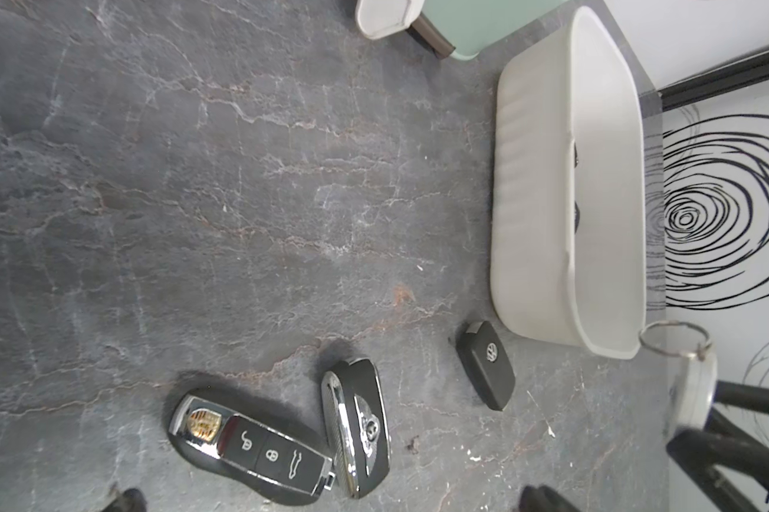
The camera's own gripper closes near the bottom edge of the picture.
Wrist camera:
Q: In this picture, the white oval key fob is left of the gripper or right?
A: right
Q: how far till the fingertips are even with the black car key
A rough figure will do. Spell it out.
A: sixteen centimetres
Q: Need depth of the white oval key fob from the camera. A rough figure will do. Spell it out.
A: seventeen centimetres
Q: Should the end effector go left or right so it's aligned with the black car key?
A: right
